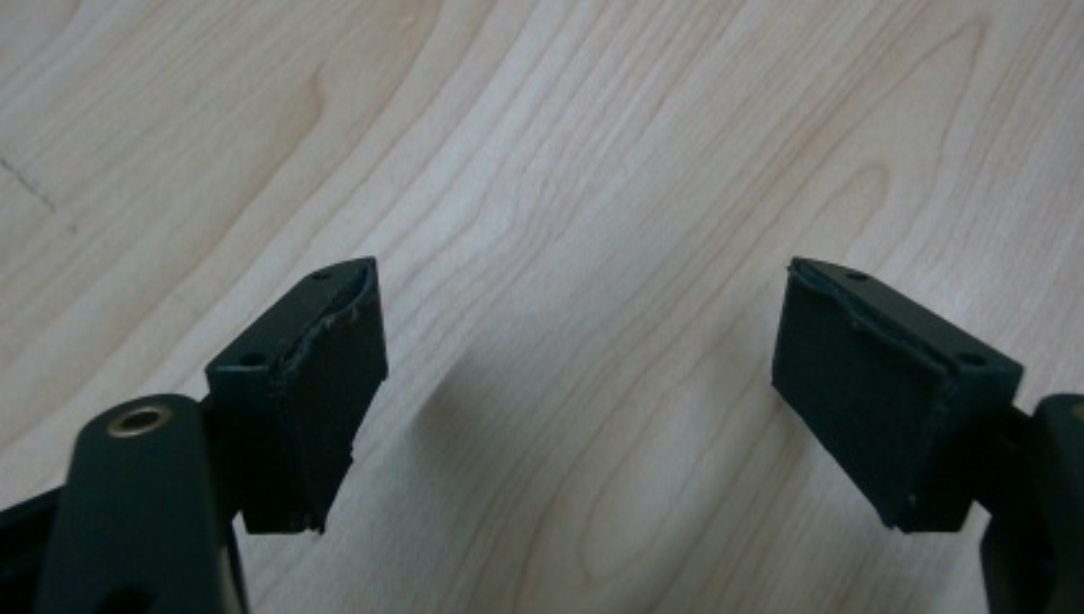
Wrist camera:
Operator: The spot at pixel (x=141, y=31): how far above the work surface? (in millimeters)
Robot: approximately 0 millimeters
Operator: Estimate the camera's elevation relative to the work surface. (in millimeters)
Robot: approximately 107 millimeters
